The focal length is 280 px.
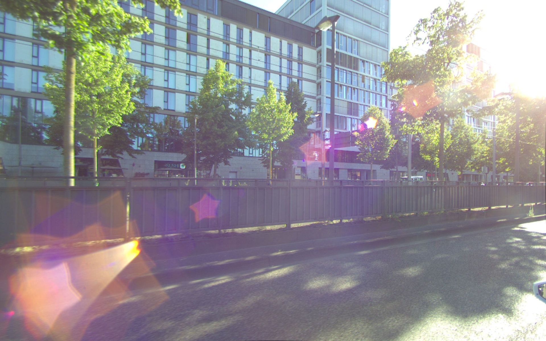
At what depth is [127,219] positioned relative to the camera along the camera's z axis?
4589 mm

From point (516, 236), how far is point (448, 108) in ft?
12.6

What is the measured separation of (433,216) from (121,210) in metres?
7.78

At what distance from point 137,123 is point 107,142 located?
324 centimetres

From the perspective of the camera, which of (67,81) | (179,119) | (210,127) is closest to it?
(67,81)

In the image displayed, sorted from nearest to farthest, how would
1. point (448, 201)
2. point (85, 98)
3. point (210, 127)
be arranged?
point (448, 201)
point (85, 98)
point (210, 127)

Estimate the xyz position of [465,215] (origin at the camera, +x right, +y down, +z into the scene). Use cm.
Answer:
(607, 132, 891)

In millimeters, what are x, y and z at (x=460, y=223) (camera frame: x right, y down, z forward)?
(5322, 1398, 8041)

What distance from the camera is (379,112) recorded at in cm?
2401

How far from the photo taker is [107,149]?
24.8 m

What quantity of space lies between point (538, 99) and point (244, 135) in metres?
21.9

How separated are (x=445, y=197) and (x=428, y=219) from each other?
135 centimetres

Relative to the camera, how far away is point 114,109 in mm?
14048

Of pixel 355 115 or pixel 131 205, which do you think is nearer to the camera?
pixel 131 205

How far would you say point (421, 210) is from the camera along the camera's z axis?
25.8 feet

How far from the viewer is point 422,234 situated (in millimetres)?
6777

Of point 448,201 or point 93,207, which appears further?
point 448,201

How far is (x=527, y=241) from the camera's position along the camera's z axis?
6.72m

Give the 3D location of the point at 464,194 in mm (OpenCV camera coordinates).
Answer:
(6190, 685, 9164)

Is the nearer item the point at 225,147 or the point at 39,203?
the point at 39,203

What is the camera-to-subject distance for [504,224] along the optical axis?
29.3 feet

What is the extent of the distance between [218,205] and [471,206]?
29.1 feet

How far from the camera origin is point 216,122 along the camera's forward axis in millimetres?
28443
